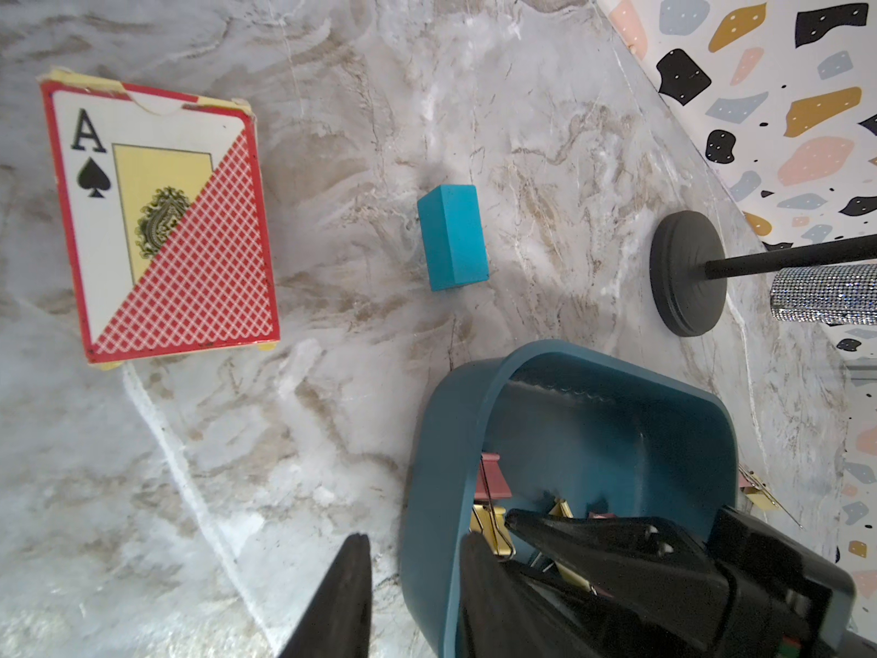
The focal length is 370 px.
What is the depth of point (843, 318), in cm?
25.0
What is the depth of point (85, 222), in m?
0.127
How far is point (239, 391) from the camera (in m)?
0.167
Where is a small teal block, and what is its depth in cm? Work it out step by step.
Location: (450, 217)
Endpoints: (423, 240), (482, 230)
Size in pixels = sqrt((482 - 423)^2 + (240 - 230)^2) = 60 px
Physical size: about 3.3 cm
Distance = focal length * physical size / size in pixels = 370 * 3.3 / 60 = 20.4 cm
